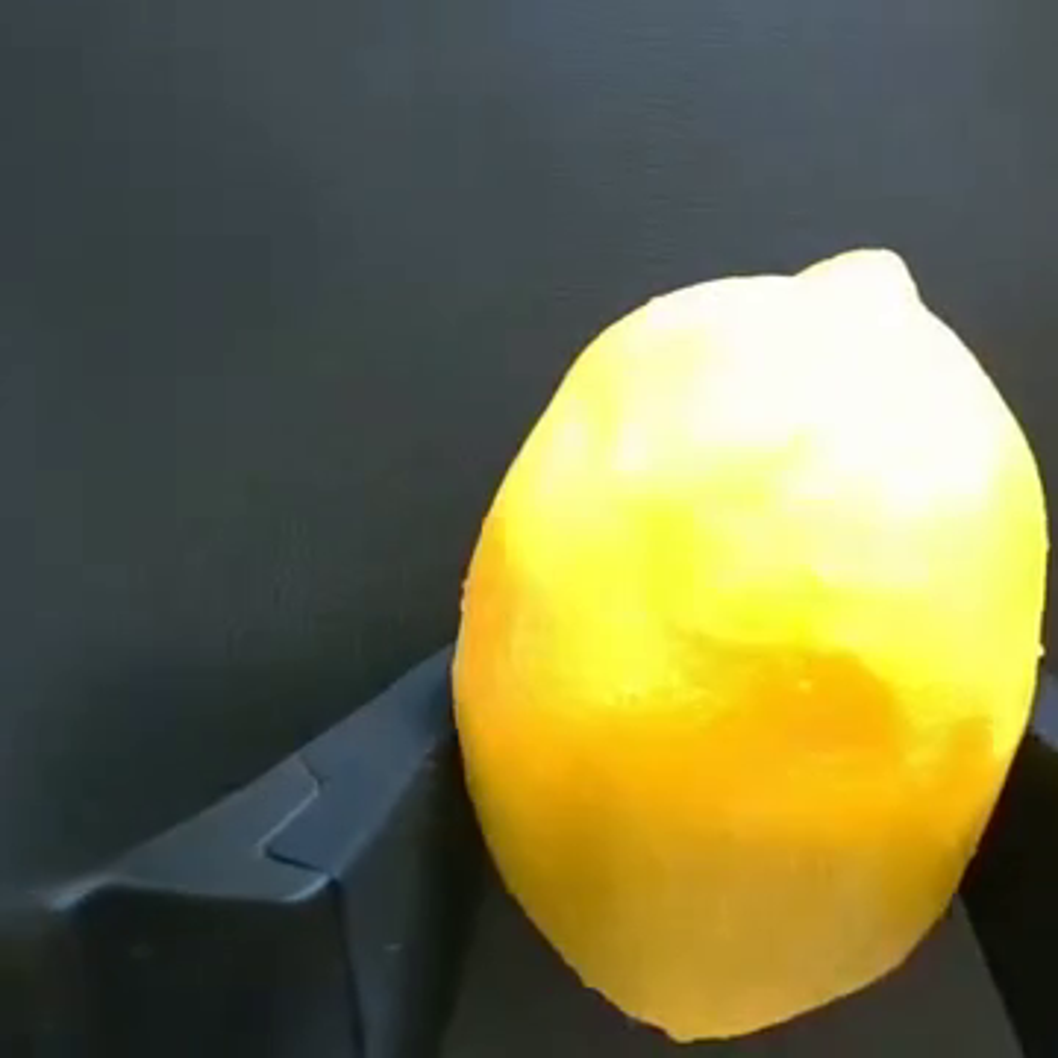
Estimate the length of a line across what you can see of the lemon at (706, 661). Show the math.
True size ≈ 4.9 cm
Endpoints: (456, 714), (1043, 592)
Apparent size = √((1043 - 456)² + (714 - 592)²) = 600 px
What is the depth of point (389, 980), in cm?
6.9
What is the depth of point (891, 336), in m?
0.08
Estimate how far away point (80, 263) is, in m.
0.12
